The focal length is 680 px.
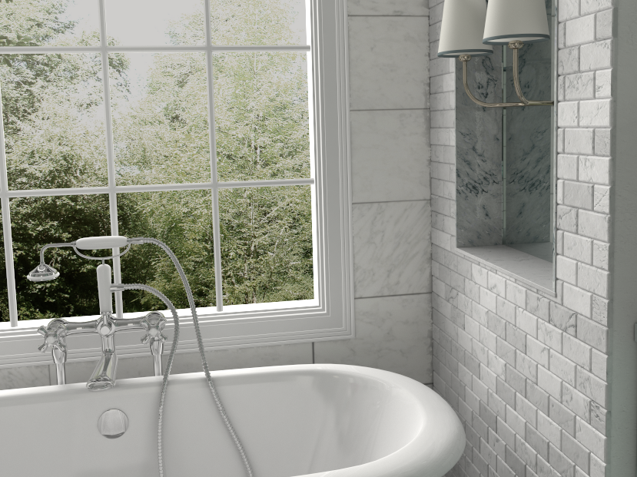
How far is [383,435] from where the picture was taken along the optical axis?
7.49 feet

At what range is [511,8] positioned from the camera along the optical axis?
1790 millimetres

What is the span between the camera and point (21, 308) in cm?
748

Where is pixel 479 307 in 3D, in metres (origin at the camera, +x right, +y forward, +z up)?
(0.55, 2.35, -0.24)

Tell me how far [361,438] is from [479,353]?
498 millimetres

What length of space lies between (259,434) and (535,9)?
165cm

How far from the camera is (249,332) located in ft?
8.88

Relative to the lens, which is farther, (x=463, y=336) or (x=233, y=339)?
(x=233, y=339)

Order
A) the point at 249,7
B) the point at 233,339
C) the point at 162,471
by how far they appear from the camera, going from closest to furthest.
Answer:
the point at 162,471 → the point at 233,339 → the point at 249,7

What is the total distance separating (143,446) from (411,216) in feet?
4.31

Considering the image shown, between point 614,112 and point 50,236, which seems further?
point 50,236

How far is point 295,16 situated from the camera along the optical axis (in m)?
7.50

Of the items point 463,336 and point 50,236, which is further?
point 50,236

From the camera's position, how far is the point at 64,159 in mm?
7307

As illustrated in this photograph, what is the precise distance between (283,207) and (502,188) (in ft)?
17.8

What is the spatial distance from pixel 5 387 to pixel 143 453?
2.04 ft

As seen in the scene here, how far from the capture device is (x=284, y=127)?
7673 mm

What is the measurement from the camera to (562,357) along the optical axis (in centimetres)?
183

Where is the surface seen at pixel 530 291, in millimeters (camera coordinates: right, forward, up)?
(613, 1978, -152)

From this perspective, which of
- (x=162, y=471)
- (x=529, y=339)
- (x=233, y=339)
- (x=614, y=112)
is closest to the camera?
(x=614, y=112)

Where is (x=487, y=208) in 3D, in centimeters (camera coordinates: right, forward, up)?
(62, 251, 11)

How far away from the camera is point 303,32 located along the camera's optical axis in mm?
7541

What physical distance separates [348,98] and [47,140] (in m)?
5.54
